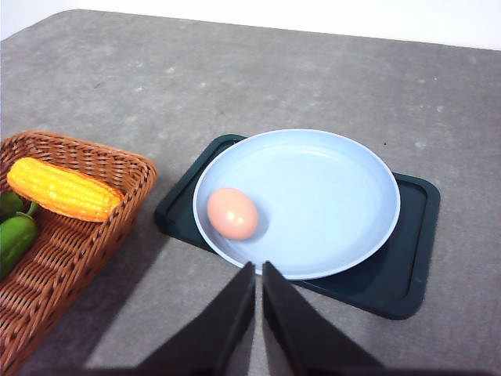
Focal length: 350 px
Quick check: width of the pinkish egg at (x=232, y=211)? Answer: 5.4cm
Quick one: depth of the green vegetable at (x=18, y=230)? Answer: 32.6cm
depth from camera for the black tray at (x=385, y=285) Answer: 30.3cm
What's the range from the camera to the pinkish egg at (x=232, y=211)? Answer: 32.1cm
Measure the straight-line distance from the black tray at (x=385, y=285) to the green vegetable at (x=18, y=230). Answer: 33.2cm
